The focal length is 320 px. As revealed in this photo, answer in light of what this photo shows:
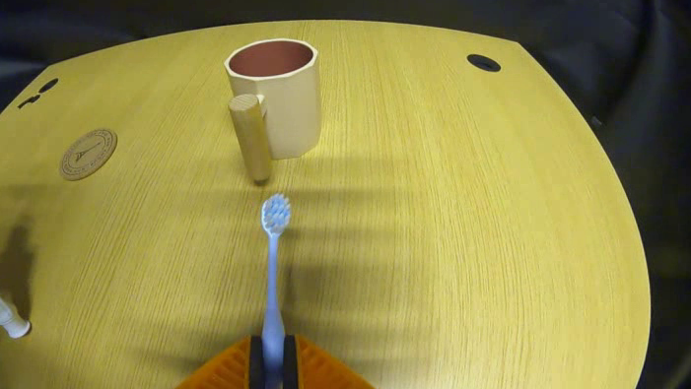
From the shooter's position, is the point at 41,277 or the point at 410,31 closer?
the point at 41,277

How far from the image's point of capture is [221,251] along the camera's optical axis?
0.230m

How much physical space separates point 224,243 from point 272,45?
20.9 cm

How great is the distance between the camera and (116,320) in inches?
7.19

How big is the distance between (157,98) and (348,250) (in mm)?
345

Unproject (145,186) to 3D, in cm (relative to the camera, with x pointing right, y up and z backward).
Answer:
(-19.4, 1.0, -26.7)

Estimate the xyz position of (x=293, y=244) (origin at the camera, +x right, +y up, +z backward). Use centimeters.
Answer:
(-3.9, -4.3, -23.7)

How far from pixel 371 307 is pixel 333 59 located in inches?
14.29

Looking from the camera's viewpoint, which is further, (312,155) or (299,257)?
(312,155)

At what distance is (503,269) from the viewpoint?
0.747 ft

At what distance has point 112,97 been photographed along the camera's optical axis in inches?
14.64

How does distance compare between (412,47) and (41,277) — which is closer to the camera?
(41,277)

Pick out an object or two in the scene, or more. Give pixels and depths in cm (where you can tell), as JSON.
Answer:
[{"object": "matte beige cup", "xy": [278, 84], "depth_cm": 22.3}, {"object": "slim brush", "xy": [273, 271]}]

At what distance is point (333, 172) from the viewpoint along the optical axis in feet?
0.927

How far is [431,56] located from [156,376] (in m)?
0.533

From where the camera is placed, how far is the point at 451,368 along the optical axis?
7.13 inches

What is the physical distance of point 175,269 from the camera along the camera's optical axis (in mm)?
217

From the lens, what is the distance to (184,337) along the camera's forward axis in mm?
184
